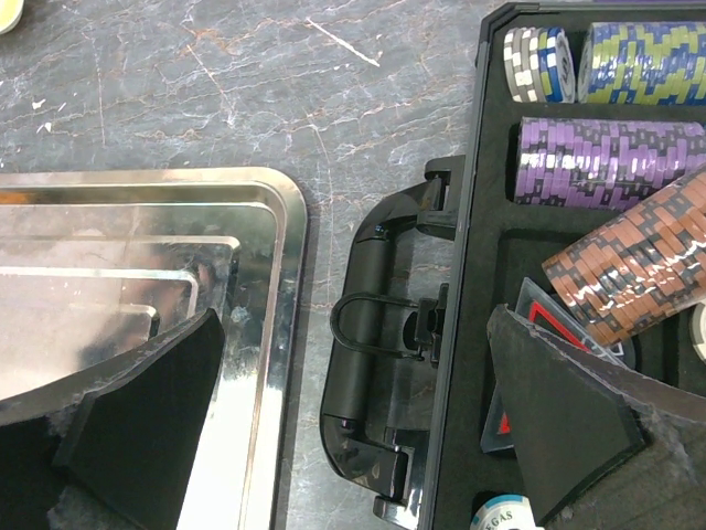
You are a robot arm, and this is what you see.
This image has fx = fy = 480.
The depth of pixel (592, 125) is 0.191 m.
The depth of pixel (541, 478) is 0.108 m.
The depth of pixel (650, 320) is 0.163 m.
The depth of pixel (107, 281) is 0.293 m.
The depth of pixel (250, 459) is 0.243 m.
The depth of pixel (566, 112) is 0.210 m.
